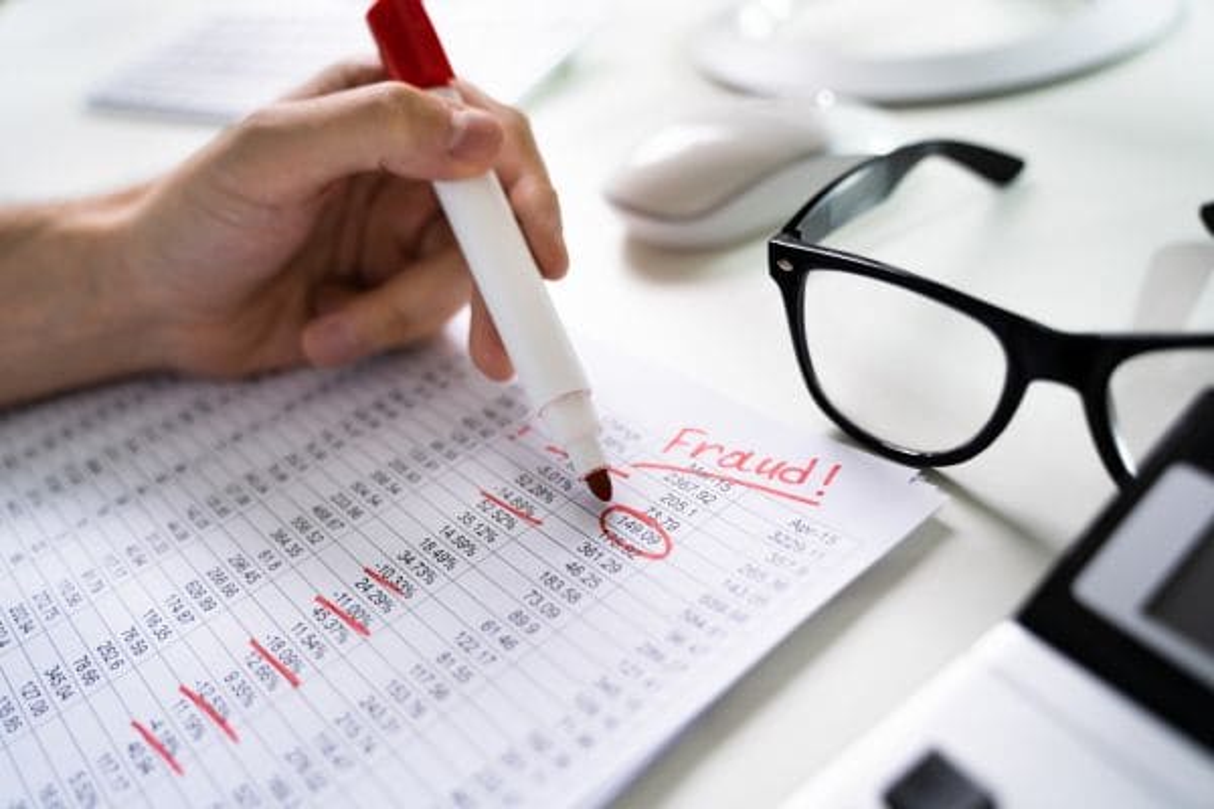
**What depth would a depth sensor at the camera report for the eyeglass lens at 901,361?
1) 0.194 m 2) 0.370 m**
2)

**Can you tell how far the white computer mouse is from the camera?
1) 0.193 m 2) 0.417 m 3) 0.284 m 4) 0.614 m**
2)

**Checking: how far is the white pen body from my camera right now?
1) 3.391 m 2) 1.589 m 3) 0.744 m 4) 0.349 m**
4)

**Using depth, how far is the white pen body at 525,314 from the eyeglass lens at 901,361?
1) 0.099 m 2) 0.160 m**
1)

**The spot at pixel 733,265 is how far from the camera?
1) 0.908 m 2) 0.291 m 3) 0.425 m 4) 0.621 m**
3)

